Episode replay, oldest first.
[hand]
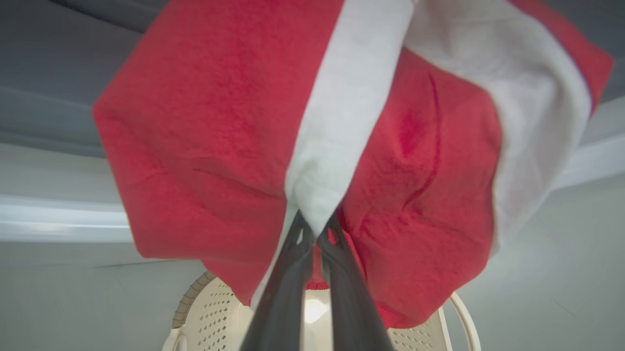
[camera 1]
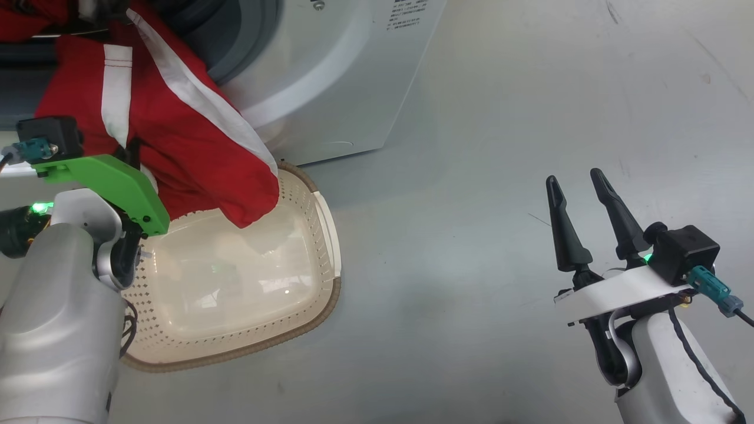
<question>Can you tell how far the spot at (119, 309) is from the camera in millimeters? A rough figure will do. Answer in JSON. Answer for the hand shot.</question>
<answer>{"result_mm": 311}</answer>
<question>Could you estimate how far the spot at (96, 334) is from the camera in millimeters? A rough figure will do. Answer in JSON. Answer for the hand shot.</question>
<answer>{"result_mm": 295}</answer>
